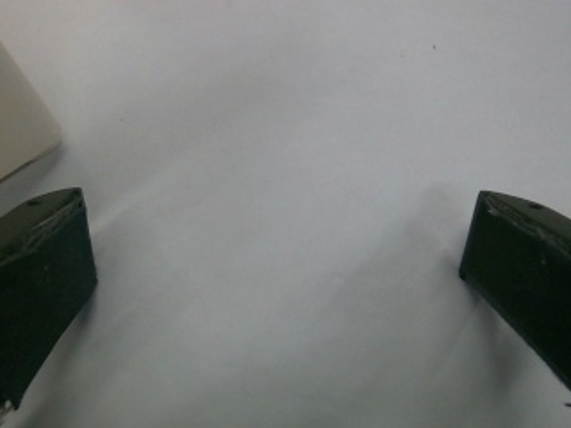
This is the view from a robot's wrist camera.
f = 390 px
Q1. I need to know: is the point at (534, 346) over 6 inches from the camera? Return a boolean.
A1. False

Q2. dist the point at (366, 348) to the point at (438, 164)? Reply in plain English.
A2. Roughly 2.3 inches.

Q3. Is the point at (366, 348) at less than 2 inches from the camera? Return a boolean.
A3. False

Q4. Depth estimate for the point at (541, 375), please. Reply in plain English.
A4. Around 3.6 inches.

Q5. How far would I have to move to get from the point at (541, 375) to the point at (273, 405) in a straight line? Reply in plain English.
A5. Roughly 2.4 inches.

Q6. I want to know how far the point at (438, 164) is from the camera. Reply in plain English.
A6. I'd estimate 4.6 inches.

